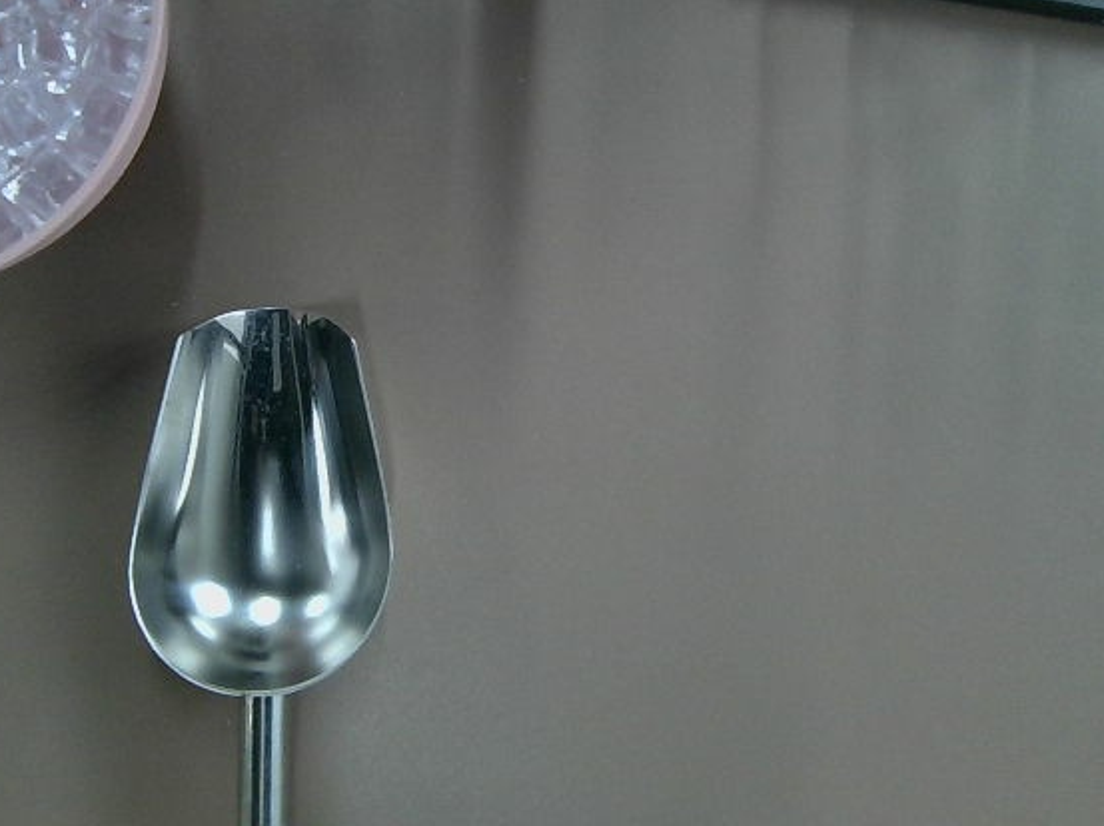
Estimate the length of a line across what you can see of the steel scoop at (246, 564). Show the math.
Actual size ≈ 9.7 cm
Endpoints: (130, 548), (389, 585)
Size in the image = √((389 − 130)² + (585 − 548)²) = 262 px
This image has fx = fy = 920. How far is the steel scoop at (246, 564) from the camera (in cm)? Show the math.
Distance from the camera = focal length × actual size / size in the image = 920 × 9.7 / 262 = 34.1 cm
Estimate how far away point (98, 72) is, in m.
0.316
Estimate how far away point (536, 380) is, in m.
0.394
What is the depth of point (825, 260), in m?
0.404
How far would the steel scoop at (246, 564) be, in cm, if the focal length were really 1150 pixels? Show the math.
Distance from the camera = focal length × actual size / size in the image = 1150 × 9.7 / 262 = 42.6 cm
